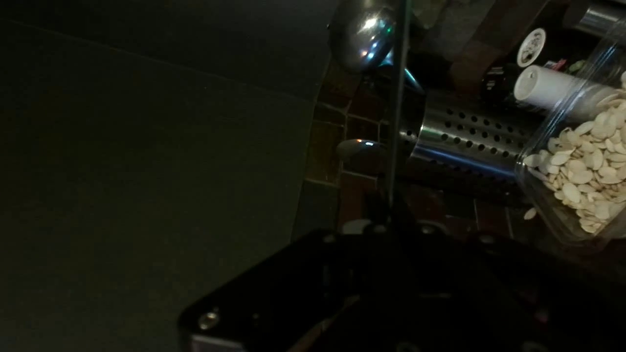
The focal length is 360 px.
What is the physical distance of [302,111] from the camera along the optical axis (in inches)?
20.57

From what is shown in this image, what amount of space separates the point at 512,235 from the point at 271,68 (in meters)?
0.395

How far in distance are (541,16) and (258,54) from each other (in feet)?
1.091

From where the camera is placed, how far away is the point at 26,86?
0.442 metres

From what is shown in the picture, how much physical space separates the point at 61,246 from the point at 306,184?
10.47 inches

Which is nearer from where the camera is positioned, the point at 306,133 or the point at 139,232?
the point at 139,232

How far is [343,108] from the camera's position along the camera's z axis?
527 mm

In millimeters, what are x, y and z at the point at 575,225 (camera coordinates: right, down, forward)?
(245, 45, 338)

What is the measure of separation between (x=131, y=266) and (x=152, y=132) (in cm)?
17.3

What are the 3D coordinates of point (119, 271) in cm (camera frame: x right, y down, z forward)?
(-19.5, 9.3, 35.7)

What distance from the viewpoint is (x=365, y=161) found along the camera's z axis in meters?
0.449

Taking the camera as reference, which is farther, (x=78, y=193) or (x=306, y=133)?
(x=306, y=133)

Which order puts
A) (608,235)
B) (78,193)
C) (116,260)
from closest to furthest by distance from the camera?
(608,235)
(116,260)
(78,193)

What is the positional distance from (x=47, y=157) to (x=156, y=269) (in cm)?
18.4

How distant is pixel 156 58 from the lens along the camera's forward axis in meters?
0.515

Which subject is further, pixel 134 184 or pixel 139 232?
pixel 134 184

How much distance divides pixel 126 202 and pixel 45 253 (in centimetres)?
8.6

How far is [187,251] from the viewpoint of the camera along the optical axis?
0.381m

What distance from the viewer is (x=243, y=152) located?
464mm

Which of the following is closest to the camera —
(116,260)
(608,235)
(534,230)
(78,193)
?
(608,235)

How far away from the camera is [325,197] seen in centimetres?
44.8

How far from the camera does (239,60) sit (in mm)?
498

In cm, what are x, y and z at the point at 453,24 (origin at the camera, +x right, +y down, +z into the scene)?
(15.4, -17.1, 40.2)
